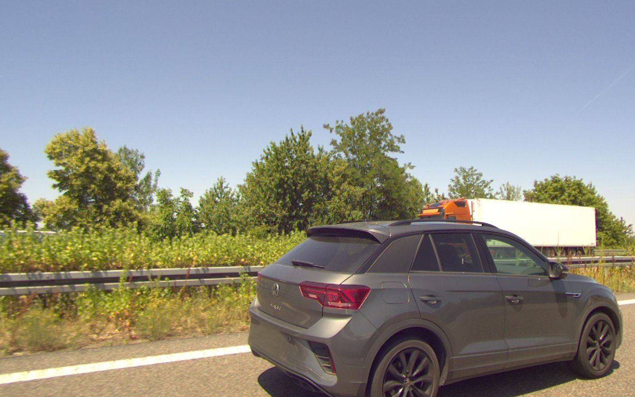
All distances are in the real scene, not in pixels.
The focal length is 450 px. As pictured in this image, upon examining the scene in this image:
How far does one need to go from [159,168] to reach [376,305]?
3904cm

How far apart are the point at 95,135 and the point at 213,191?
8.95 meters

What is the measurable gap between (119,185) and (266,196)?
1042cm

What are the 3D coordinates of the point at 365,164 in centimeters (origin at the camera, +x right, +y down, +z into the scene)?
(436, -291, 4073)

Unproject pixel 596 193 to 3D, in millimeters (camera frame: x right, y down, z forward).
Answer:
(36848, -587, 58904)

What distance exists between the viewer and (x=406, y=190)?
41.2 m

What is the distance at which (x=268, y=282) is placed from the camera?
2941 millimetres

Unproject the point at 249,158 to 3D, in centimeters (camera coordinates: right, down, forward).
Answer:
(-577, -323, 3883)

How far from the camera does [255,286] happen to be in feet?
9.23

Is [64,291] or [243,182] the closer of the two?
[64,291]

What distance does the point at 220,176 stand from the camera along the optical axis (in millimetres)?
35410

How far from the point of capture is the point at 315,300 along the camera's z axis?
2983mm

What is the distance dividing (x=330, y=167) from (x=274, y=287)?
35538 mm

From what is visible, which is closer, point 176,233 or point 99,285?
point 99,285

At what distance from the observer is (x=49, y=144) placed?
28.2 metres

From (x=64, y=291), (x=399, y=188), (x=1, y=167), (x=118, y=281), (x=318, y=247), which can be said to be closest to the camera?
(x=64, y=291)

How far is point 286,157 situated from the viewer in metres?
36.9

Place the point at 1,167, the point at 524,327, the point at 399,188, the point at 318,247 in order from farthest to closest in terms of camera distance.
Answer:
the point at 399,188 > the point at 1,167 > the point at 524,327 > the point at 318,247

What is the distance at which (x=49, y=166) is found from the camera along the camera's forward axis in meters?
28.3

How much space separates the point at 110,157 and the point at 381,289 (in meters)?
31.7

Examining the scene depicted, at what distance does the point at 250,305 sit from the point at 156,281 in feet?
1.87

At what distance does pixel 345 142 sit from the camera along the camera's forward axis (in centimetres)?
4084

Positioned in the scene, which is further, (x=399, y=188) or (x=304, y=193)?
(x=399, y=188)
